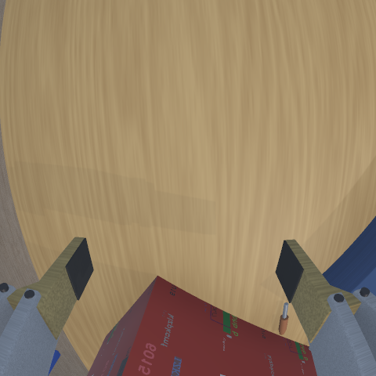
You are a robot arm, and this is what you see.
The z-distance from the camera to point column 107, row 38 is 124 millimetres.
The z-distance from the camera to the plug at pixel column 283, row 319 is 166 millimetres.
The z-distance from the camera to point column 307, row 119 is 127 millimetres.
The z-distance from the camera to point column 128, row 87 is 133 millimetres.
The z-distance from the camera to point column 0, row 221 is 998 millimetres.
